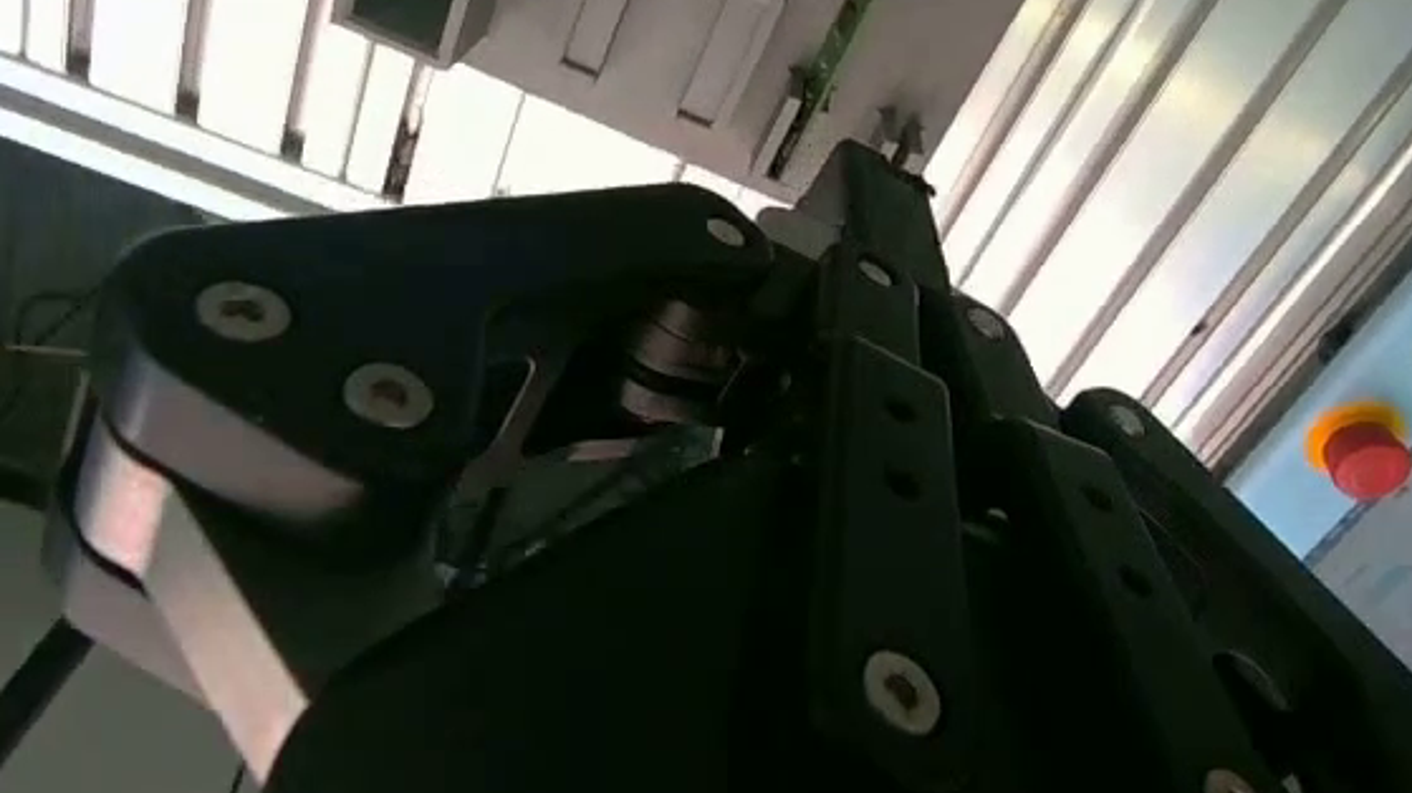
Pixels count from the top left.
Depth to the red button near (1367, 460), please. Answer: The depth is 36.9 centimetres.
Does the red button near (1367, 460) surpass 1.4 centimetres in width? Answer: yep
